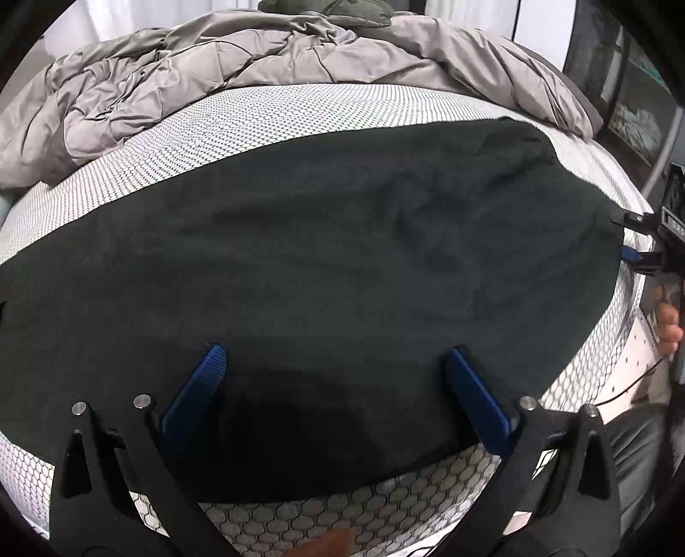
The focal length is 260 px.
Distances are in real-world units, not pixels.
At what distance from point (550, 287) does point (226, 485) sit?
0.24 m

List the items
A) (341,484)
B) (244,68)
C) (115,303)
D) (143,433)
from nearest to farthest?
(143,433)
(341,484)
(115,303)
(244,68)

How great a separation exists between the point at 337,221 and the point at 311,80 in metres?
0.59

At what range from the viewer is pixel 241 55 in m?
0.49

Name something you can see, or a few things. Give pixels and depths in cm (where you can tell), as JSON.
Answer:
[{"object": "crumpled grey duvet", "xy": [240, 56], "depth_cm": 48.8}, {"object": "white honeycomb mattress", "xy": [274, 112]}]

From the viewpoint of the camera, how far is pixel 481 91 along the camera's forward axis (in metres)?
0.53

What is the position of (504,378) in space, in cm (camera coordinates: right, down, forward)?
(9.8, 6.0, 12.1)

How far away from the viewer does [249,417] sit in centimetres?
11.4

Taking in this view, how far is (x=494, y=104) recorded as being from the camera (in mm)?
555

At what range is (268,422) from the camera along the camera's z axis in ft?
0.37

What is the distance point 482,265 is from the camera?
0.520 feet

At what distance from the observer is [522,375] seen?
0.392ft

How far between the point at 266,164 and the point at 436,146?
0.548 ft

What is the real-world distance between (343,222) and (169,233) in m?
0.13

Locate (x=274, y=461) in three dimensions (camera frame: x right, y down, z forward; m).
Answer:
(-0.030, 0.091, 0.102)

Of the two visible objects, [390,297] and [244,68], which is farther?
[244,68]

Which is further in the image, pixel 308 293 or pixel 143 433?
pixel 308 293

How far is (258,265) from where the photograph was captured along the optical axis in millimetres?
151
